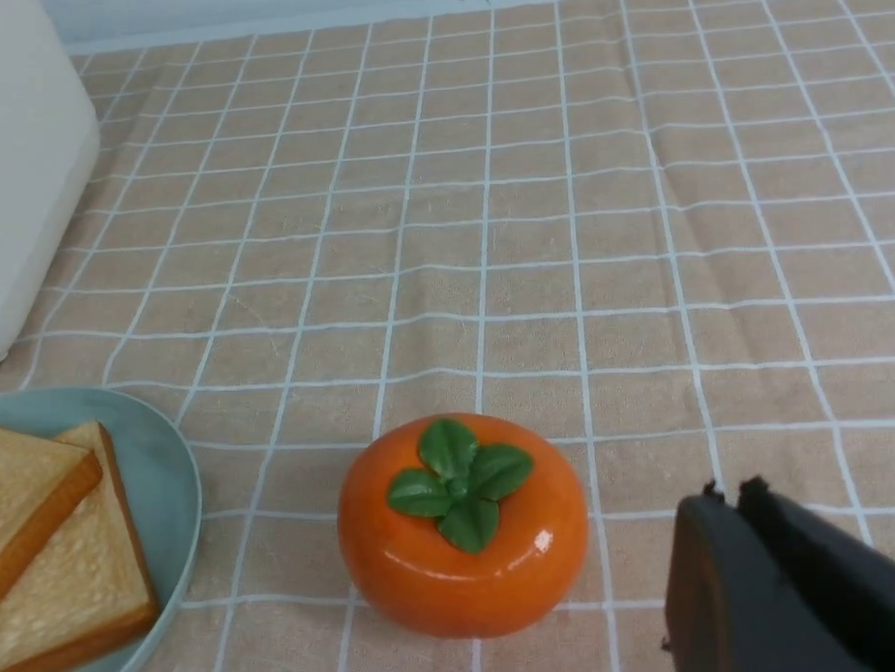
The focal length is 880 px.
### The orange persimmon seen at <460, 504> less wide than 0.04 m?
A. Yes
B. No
B

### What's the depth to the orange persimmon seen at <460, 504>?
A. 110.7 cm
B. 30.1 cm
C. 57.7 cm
B

